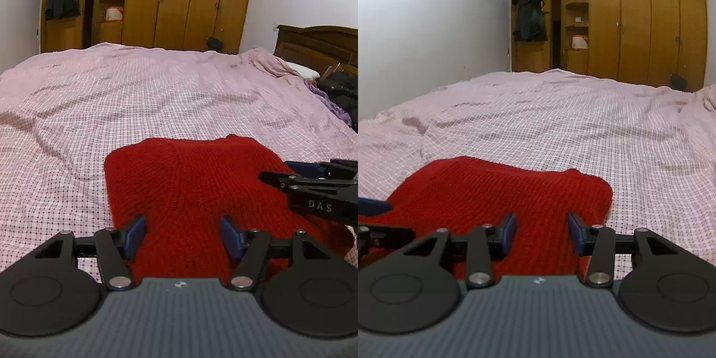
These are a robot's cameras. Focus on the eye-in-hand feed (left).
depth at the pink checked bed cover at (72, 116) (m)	0.4
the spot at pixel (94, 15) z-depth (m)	2.2
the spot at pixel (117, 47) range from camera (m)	1.1
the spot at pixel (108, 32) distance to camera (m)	2.2
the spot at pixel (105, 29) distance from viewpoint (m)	2.1
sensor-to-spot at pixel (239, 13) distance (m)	2.1
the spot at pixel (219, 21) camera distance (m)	2.2
